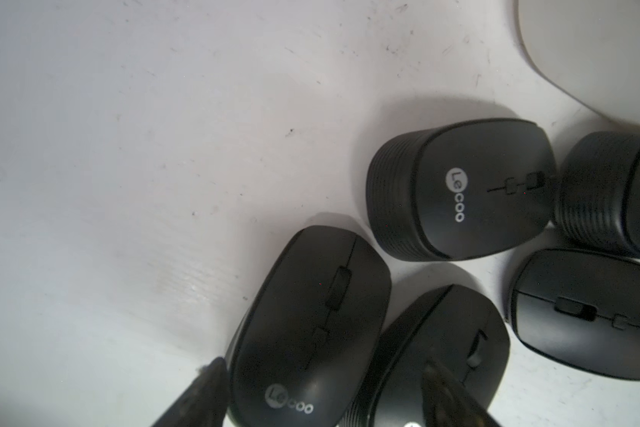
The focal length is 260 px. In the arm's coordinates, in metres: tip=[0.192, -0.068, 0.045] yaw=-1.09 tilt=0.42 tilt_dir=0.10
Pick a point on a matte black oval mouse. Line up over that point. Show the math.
Matte black oval mouse: pixel (450, 326)
Going straight down, the gripper lands at: (319, 356)
Error right in the image ~ 0.063 m
Error up in the image ~ 0.004 m
Image right, in the arm's axes = (cos(yaw), sin(yaw)) = (cos(-1.09), sin(-1.09)) = (0.462, -0.887)
Image up, in the arm's axes = (-sin(yaw), cos(yaw)) = (0.887, 0.462)
Move = error right * image right + error up * image up = 0.063 * (0.462, -0.887) + 0.004 * (0.887, 0.462) = (0.033, -0.054) m
Goal = tip + move = (0.192, -0.068) + (0.033, -0.054) = (0.225, -0.122) m
Length of the move = sqrt(0.033**2 + (-0.054)**2) = 0.063 m
Lined up to begin with (within 0.02 m)? 0.063 >= 0.02, so no
